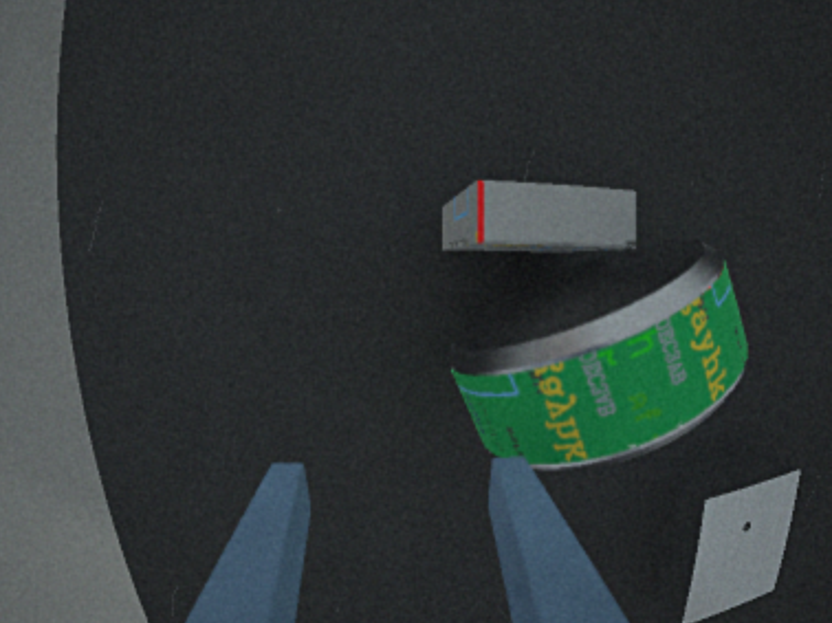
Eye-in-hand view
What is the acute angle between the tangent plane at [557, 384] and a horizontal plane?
35°
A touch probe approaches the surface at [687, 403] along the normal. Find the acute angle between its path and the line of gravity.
0°
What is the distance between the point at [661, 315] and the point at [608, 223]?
1.2 inches
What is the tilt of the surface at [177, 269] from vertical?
90°
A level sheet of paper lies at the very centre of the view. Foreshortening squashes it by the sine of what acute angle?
83°
